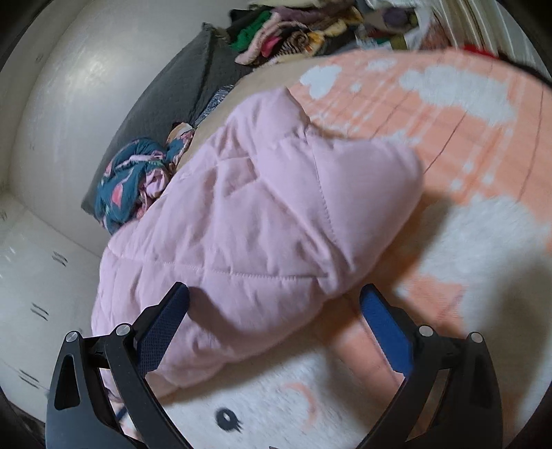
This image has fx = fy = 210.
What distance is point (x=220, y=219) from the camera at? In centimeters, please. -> 11.2 cm
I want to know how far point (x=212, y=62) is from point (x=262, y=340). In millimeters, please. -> 1797 mm
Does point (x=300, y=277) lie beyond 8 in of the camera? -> no
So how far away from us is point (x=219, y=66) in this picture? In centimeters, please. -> 124.4 cm
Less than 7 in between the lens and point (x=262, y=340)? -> yes
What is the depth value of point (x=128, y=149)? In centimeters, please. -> 103.6 cm
